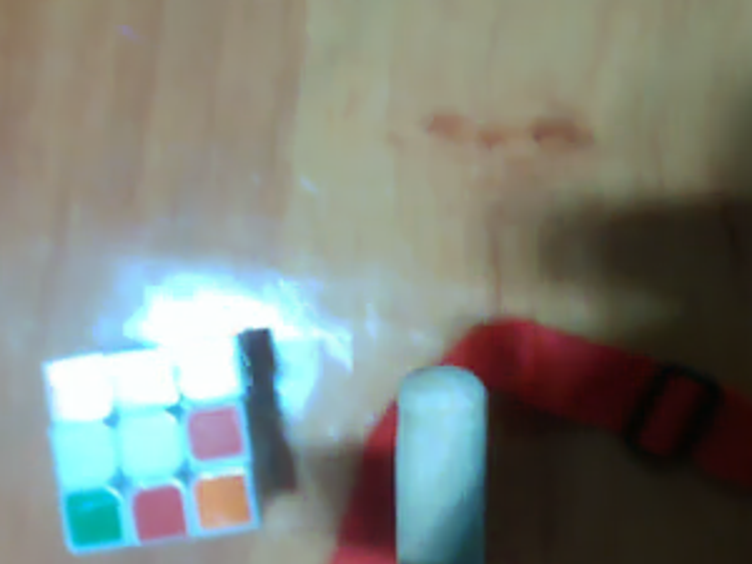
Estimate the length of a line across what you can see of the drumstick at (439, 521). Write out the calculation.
Physical size ≈ 1.3 cm
Endpoints: (398, 521), (486, 523)
Size in pixels = √((486 - 398)² + (523 - 521)²) = 88 px
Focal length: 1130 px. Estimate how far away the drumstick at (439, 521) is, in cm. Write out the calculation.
Distance from the camera = focal length × physical size / size in pixels = 1130 × 1.3 / 88 = 16.7 cm
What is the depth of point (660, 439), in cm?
34.4
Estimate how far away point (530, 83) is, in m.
0.352
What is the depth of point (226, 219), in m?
0.363
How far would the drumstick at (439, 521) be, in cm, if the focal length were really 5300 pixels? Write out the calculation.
Distance from the camera = focal length × physical size / size in pixels = 5300 × 1.3 / 88 = 78.3 cm
